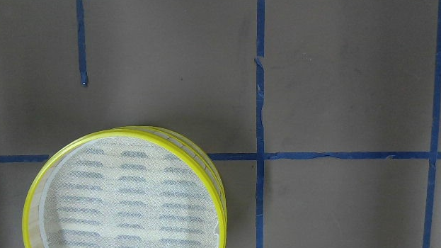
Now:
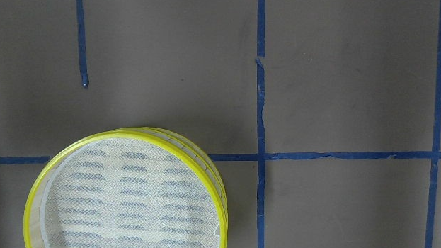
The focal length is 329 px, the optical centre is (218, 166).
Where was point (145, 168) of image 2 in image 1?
[144, 167]
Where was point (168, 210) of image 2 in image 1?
[167, 209]
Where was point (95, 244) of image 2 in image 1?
[94, 242]
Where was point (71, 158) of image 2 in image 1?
[70, 156]
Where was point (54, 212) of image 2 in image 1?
[53, 210]
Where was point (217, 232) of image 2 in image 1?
[216, 231]
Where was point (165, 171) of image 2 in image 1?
[165, 170]
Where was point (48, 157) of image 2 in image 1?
[47, 156]
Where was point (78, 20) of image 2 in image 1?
[78, 18]
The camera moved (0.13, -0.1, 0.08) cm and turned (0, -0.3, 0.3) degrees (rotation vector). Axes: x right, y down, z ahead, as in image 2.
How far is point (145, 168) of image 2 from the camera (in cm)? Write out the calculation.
In image 1: (144, 167)
Lens distortion: small
Corrected for the turn = (144, 167) rotated by (0, 0.3, -0.3) degrees = (146, 167)
Shift in x = 146 - 145 = 1 px, too small to triangulate
Estimated depth ~ 37.7 cm
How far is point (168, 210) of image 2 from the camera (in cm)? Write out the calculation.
In image 1: (167, 209)
Lens distortion: small
Corrected for the turn = (167, 209) rotated by (0, 0.3, -0.3) degrees = (169, 209)
Shift in x = 169 - 168 = 1 px, too small to triangulate
Estimated depth ~ 38.3 cm
